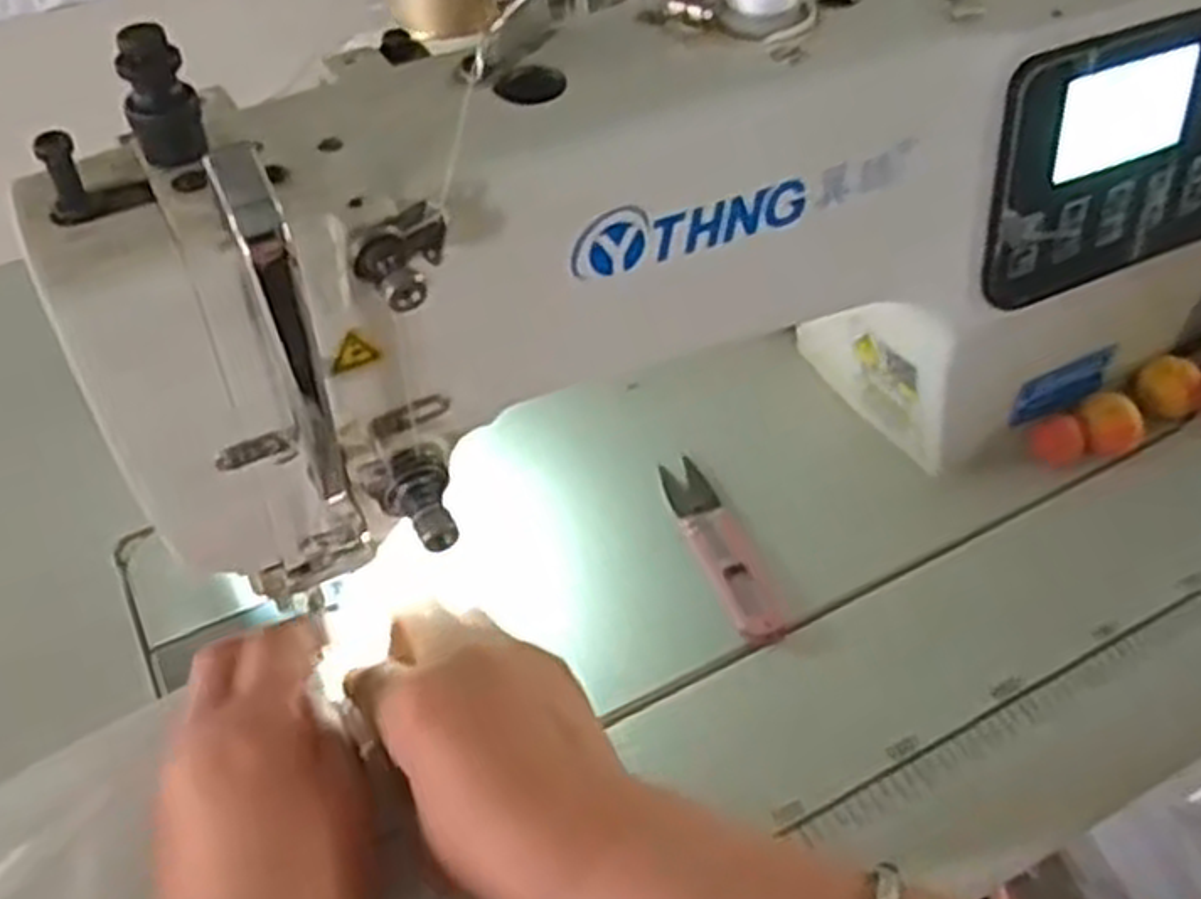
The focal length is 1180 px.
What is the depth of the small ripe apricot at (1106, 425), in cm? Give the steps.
Edge pixels: (1103, 391), (1122, 456)
Physical span ~ 3.1 cm
Span in pixels = sqrt((1122 - 1103)**2 + (456 - 391)**2) = 68 px
Depth = focal length * physical span / span in pixels = 1180 * 3.1 / 68 = 53.8 cm
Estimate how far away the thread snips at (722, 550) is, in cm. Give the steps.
Edge pixels: (663, 465), (766, 644)
Physical span ~ 9.0 cm
Span in pixels = sqrt((766 - 663)**2 + (644 - 465)**2) = 207 px
Depth = focal length * physical span / span in pixels = 1180 * 9.0 / 207 = 51.3 cm
